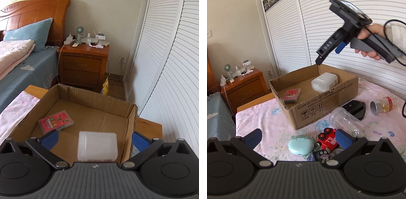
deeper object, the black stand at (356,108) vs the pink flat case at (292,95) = pink flat case
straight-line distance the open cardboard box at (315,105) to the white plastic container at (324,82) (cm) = 11.8
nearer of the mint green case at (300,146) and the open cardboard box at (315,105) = mint green case
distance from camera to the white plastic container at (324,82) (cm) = 38.1
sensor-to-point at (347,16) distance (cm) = 16.2
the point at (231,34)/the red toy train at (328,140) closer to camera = red toy train at (328,140)
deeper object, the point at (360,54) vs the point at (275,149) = point at (360,54)
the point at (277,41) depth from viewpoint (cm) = 121.8
